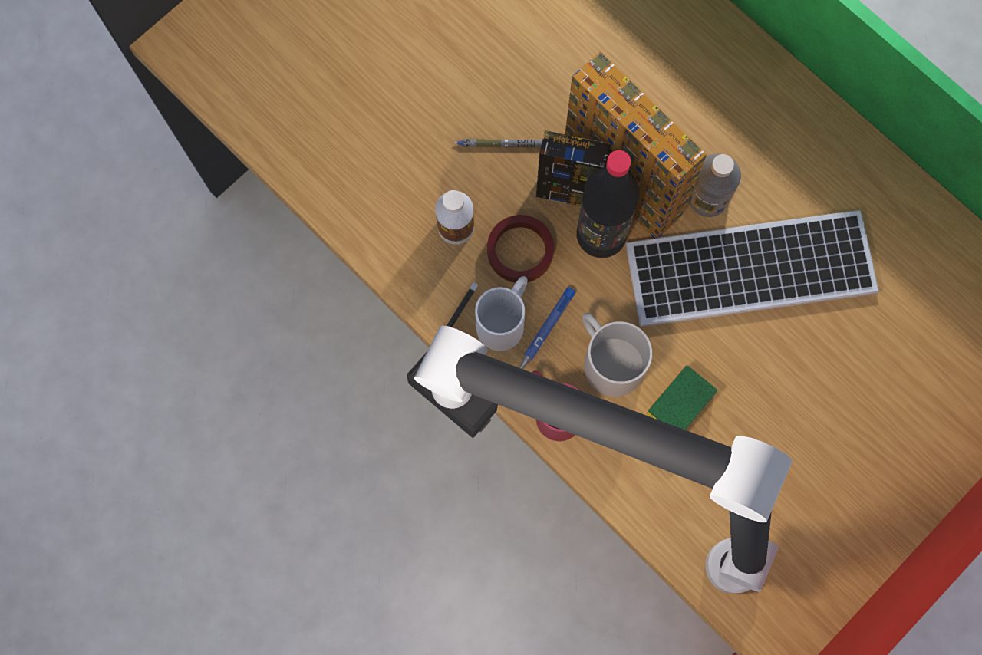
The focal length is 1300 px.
- How far is the bottle @ (x=607, y=207) from me, looking through this camera? Use a full sentence.
- From the viewpoint of this photo, the bottle @ (x=607, y=207) is 176 centimetres away.
- How far is the surface at (x=821, y=19) from me, looking through this camera? Use a full sentence.
- From the viewpoint of this photo, the surface at (x=821, y=19) is 190 centimetres away.
- How far is the pencil @ (x=462, y=305) from me, looking through this camera? Use a full sentence.
- From the viewpoint of this photo, the pencil @ (x=462, y=305) is 193 centimetres away.
- How far is the mug @ (x=615, y=357) from me, looking through this camera? Use a full sentence.
- From the viewpoint of this photo, the mug @ (x=615, y=357) is 192 centimetres away.
- How far is the surface at (x=596, y=95) from me, looking through this camera? Use a full sentence.
- From the viewpoint of this photo, the surface at (x=596, y=95) is 174 centimetres away.
- How far is the surface at (x=502, y=432) from me, looking through this camera? Use a full sentence.
- From the viewpoint of this photo, the surface at (x=502, y=432) is 259 centimetres away.
